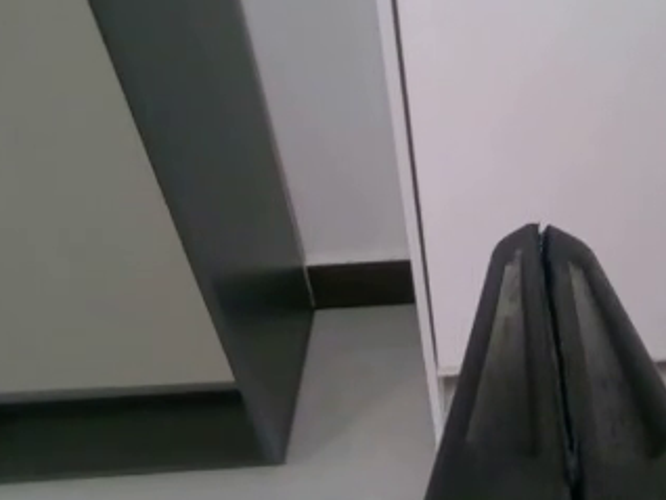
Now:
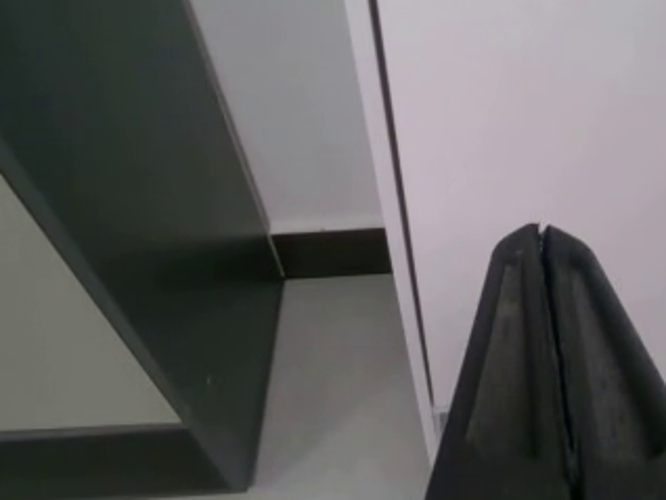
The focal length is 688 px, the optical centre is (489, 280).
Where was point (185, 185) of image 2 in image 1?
[247, 203]
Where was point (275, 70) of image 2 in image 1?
[318, 126]
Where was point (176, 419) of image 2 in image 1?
[231, 384]
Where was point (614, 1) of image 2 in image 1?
[545, 22]
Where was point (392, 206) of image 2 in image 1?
[406, 180]
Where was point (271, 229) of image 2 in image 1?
[306, 261]
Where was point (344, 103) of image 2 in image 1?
[370, 153]
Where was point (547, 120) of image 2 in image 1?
[510, 107]
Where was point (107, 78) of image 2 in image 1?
[204, 110]
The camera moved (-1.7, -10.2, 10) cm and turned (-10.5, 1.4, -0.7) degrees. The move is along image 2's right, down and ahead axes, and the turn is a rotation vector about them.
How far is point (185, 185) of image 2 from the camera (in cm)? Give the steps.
In image 1: (247, 203)
Lens distortion: small
Corrected for the turn = (247, 203) rotated by (10.5, -1.4, 0.7) degrees = (220, 67)
Parallax in y = 67 - 185 = -118 px
Pixels from centre = 67 - 280 = -213 px
Depth = (focal length * move down - pixels from centre * move ahead) / parallax = (688 * (-10.2) - (-213) * 10) / (-118) = (-7017.6 - (-2130)) / (-118) = -4887.6 / (-118) = 41.4 cm
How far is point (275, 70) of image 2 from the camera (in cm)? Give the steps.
In image 1: (318, 126)
Lens distortion: small
Corrected for the turn = (318, 126) rotated by (10.5, -1.4, 0.7) degrees = (292, -18)
Parallax in y = -18 - 70 = -88 px
Pixels from centre = -18 - 280 = -298 px
Depth = (focal length * move down - pixels from centre * move ahead) / parallax = (688 * (-10.2) - (-298) * 10) / (-88) = (-7017.6 - (-2980)) / (-88) = -4037.6 / (-88) = 45.9 cm
